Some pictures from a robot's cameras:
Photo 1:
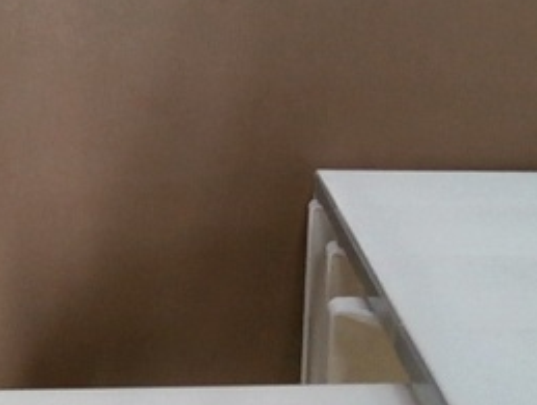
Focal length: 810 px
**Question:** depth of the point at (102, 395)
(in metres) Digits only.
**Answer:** 0.247

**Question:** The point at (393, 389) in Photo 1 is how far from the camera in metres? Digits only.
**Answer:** 0.253

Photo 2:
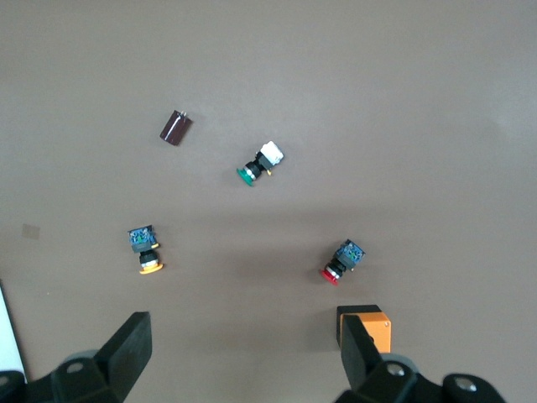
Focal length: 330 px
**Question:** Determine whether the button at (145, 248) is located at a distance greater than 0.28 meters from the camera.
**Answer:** yes

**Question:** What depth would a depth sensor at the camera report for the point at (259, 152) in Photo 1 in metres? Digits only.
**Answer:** 0.451

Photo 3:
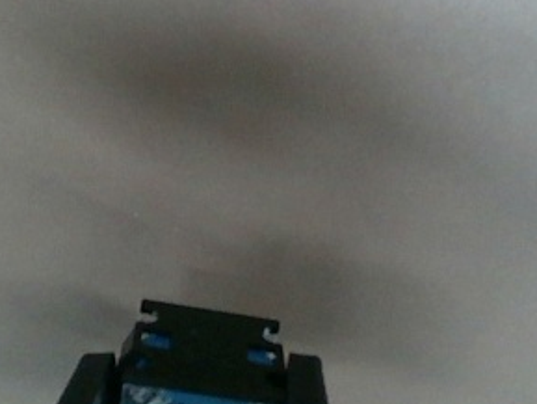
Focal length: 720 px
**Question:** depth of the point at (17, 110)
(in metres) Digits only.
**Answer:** 0.189

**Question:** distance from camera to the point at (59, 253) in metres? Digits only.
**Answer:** 0.203

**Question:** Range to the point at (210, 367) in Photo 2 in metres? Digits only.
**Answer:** 0.608

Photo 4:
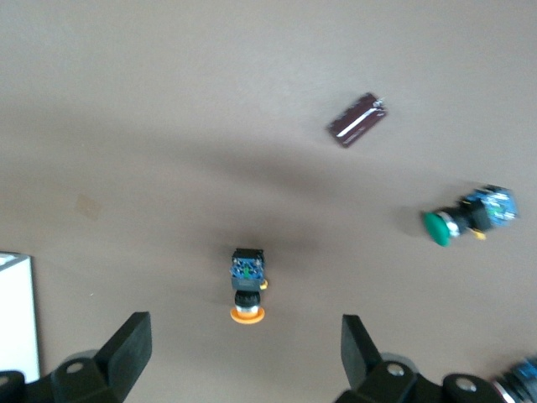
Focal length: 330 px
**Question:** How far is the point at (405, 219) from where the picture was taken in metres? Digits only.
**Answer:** 0.353

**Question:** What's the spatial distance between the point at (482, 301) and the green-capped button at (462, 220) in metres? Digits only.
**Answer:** 0.118

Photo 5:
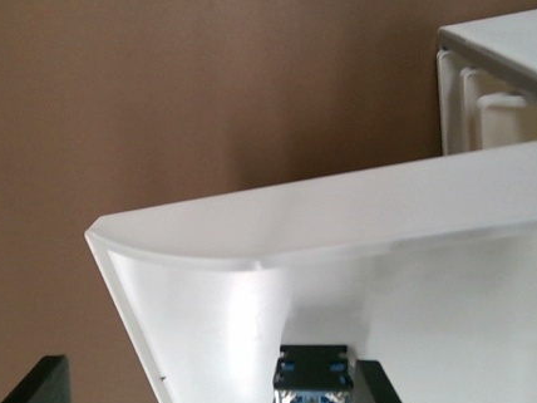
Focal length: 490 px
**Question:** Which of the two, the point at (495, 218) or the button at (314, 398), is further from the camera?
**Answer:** button at (314, 398)

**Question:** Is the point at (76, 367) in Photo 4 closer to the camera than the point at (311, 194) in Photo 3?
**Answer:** yes

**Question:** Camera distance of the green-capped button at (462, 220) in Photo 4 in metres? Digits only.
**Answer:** 0.323

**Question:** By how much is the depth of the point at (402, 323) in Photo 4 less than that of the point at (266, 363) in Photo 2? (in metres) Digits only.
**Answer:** 0.224

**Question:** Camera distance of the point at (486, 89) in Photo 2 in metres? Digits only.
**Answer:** 0.545

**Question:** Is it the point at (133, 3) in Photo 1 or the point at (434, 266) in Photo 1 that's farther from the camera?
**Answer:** point at (133, 3) in Photo 1

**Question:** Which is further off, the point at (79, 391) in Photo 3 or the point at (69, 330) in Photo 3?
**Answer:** point at (69, 330) in Photo 3

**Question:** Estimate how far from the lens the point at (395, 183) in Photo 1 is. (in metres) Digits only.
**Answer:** 0.432

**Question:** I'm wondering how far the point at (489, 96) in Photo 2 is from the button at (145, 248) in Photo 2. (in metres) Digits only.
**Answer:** 0.639

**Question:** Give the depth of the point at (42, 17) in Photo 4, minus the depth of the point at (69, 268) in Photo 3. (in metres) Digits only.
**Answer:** 0.128

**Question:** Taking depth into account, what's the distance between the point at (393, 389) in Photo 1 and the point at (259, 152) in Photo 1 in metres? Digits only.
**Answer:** 0.220

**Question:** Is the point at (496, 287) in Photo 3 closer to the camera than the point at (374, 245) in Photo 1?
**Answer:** yes

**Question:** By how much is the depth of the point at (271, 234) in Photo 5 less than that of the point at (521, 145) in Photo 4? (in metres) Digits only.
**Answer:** 0.164

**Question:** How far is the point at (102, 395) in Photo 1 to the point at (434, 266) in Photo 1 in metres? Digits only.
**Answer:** 0.135

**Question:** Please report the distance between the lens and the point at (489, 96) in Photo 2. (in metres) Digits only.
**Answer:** 0.546

